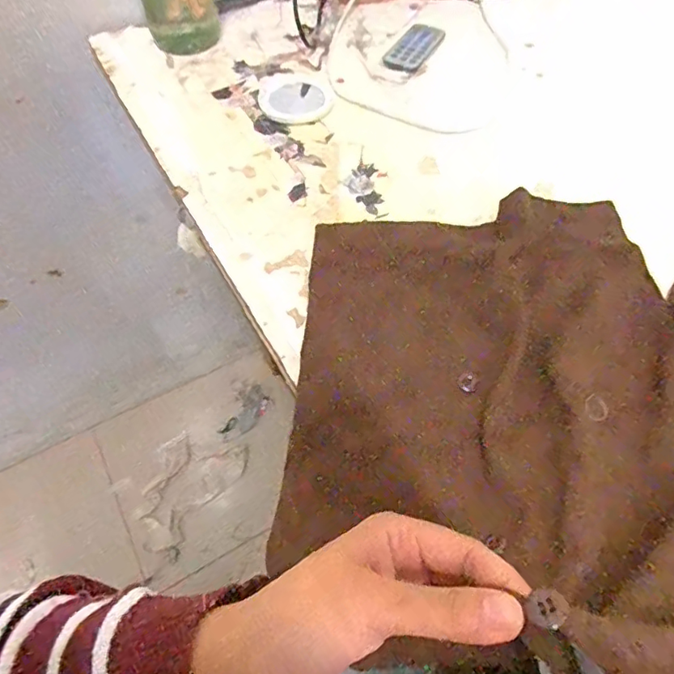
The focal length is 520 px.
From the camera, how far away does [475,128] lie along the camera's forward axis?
50.6cm

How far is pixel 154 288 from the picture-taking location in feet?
3.248

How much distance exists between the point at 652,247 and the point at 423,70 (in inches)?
11.69

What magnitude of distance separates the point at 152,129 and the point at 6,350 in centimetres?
60.4

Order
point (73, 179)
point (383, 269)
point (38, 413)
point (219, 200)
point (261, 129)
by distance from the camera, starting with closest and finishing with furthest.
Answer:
point (383, 269) → point (219, 200) → point (261, 129) → point (73, 179) → point (38, 413)

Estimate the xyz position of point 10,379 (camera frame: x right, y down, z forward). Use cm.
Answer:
(-59.7, 7.8, 95.4)

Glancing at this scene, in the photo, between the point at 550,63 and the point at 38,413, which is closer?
the point at 550,63

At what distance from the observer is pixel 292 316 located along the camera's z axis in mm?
390

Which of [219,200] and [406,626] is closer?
[406,626]

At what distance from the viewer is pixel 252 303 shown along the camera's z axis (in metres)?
0.402

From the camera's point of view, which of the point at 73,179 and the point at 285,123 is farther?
the point at 73,179

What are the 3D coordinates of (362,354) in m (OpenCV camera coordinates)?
(0.018, 0.012, 0.365)

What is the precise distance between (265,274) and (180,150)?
0.173 m

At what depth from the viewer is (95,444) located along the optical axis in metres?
1.120

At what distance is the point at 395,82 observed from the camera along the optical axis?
54.4cm

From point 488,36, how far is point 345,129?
0.732ft

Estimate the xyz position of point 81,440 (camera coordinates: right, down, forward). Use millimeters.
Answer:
(-547, 222, 1118)

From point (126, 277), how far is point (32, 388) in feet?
0.970

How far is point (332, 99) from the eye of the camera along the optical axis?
1.737 ft

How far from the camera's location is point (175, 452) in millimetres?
1096

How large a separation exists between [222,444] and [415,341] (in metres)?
0.848

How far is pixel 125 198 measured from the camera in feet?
2.672

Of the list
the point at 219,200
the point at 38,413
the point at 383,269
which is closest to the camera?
the point at 383,269
